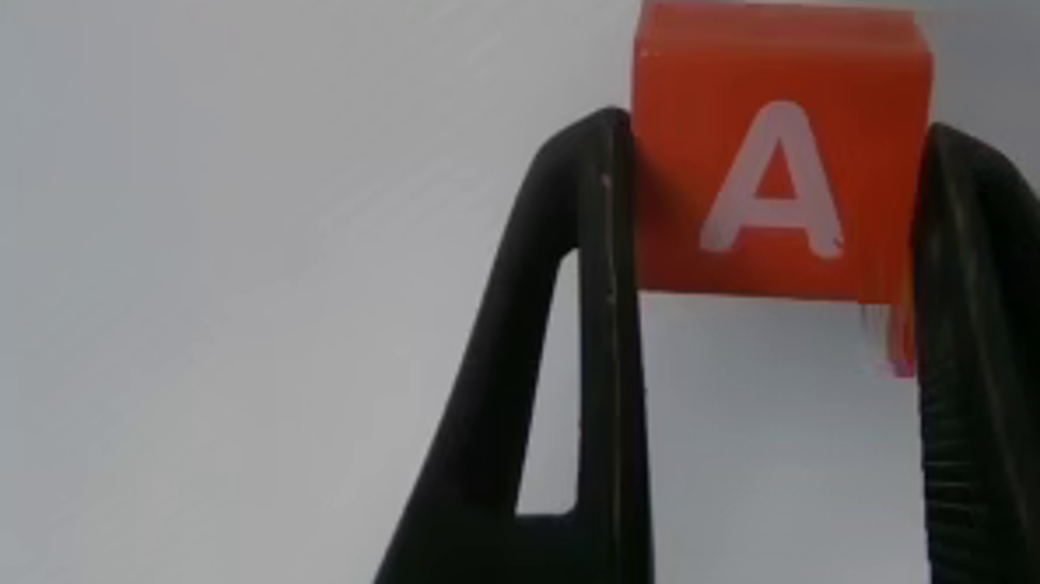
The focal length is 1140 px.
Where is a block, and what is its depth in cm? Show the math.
Pixel: (779, 106)
Edges: (769, 297), (787, 3)
Apparent span = sqrt((787 - 769)^2 + (297 - 3)^2) = 295 px
Physical span ≈ 3.2 cm
Distance from the camera = focal length * physical span / apparent span = 1140 * 3.2 / 295 = 12.4 cm
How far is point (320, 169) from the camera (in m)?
0.244
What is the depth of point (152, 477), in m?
0.277
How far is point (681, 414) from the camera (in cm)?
26.3
